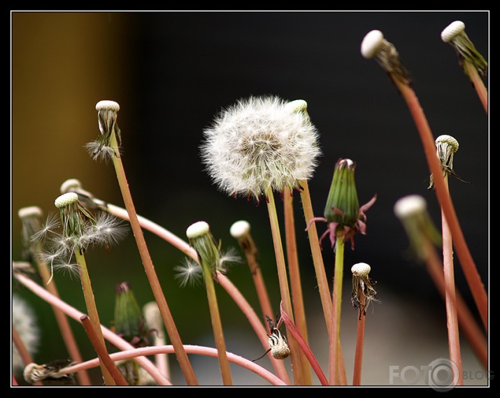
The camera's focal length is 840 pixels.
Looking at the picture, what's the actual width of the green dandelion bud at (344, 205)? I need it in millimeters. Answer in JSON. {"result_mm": 15}
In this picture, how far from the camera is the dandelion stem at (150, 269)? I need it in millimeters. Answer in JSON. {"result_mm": 303}
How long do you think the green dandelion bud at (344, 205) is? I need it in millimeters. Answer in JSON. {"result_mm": 28}
